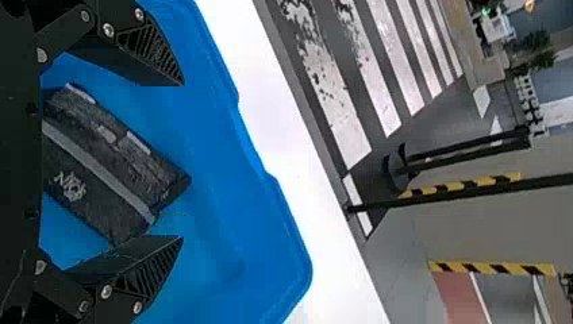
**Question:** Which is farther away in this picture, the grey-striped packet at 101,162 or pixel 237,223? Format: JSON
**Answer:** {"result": "pixel 237,223"}

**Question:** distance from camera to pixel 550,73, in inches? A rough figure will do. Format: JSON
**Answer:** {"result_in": 371}

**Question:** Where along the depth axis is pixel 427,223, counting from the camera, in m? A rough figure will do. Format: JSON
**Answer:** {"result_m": 2.31}

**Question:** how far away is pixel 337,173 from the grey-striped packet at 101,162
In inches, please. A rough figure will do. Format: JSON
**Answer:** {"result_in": 65}

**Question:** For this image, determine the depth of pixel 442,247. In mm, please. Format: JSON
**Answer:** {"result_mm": 2292}

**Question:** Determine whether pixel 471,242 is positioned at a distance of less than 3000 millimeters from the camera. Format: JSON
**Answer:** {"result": true}

